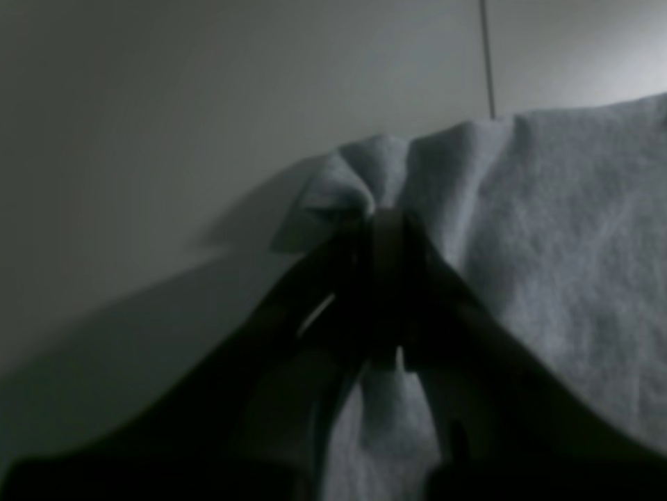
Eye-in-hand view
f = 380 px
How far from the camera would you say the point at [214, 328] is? 10.9 cm
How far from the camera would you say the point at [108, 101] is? 10.3 cm
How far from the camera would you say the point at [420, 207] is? 11.3 cm
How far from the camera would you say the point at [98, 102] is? 10.3 cm
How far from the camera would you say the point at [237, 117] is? 10.8 cm
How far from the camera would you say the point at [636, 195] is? 12.8 cm
